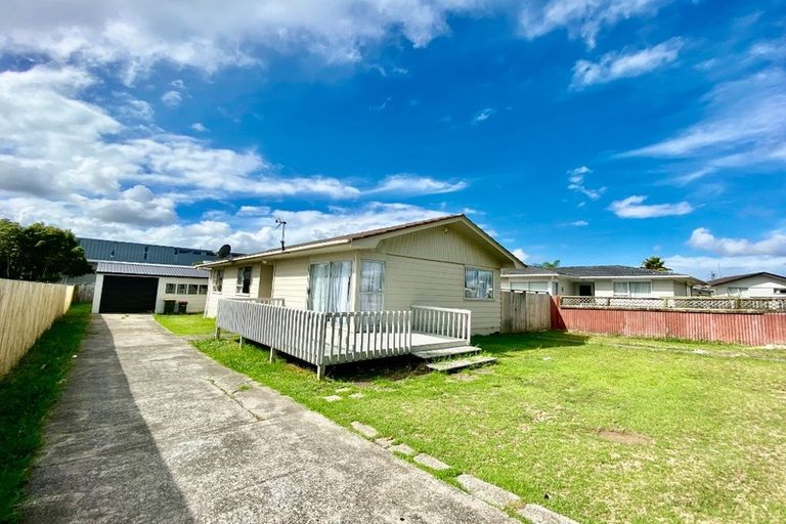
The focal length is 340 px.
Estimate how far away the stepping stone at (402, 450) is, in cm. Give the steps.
Endpoints: (389, 447), (413, 453)
Physical span: about 27.0 cm
Apparent span = sqrt((413 - 389)^2 + (453 - 447)^2) = 25 px
Distance = focal length * physical span / apparent span = 340 * 27.0 / 25 = 367.2 cm
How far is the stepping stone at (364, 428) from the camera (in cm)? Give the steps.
Endpoints: (351, 422), (376, 436)
Physical span: about 35.4 cm
Apparent span = sqrt((376 - 351)^2 + (436 - 422)^2) = 29 px
Distance = focal length * physical span / apparent span = 340 * 35.4 / 29 = 415.0 cm
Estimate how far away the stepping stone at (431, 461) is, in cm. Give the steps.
Endpoints: (415, 455), (448, 469)
Physical span: about 35.1 cm
Apparent span = sqrt((448 - 415)^2 + (469 - 455)^2) = 36 px
Distance = focal length * physical span / apparent span = 340 * 35.1 / 36 = 331.5 cm
